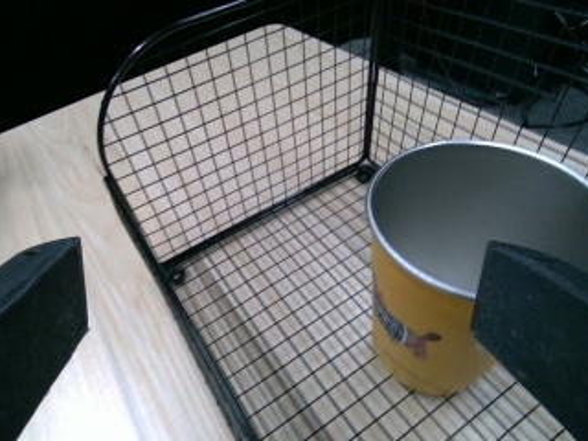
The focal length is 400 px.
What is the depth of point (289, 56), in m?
0.509
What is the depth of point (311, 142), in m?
0.387
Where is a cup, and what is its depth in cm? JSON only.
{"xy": [463, 193], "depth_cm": 19.4}
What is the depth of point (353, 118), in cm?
39.7
